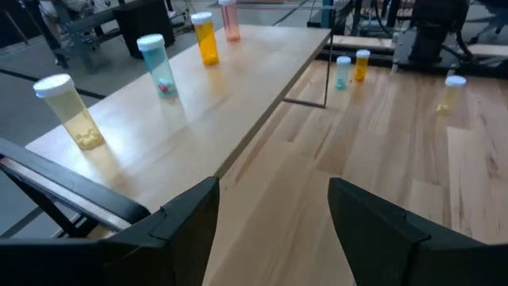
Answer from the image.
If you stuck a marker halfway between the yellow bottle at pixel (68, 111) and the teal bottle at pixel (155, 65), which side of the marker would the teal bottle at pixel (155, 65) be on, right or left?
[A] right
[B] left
A
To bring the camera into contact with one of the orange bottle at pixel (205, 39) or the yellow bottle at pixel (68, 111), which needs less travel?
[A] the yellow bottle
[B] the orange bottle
A
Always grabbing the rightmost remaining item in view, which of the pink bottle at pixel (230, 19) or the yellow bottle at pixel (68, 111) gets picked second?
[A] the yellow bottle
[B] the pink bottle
A
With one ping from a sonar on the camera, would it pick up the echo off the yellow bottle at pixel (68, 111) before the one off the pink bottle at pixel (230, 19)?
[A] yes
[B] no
A
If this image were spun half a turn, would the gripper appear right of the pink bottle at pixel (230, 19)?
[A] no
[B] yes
A
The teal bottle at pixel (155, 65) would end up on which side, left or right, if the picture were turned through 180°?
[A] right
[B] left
A
